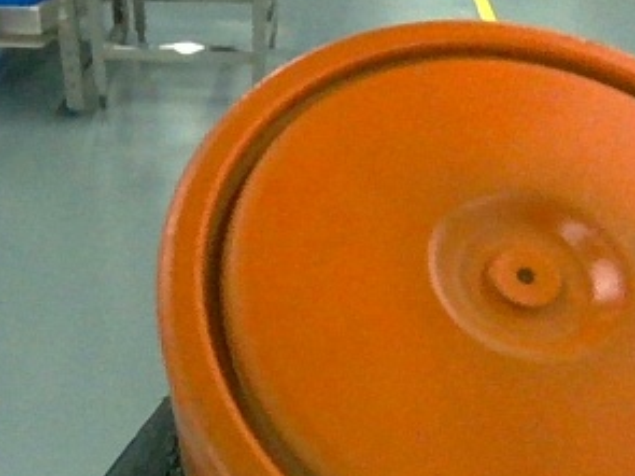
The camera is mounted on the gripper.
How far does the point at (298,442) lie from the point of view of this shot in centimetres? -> 6.3
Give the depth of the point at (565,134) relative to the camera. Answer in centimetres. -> 6.7
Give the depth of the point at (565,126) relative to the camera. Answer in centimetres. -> 6.7
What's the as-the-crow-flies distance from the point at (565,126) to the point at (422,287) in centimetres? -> 1.7
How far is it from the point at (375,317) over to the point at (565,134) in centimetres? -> 2.0
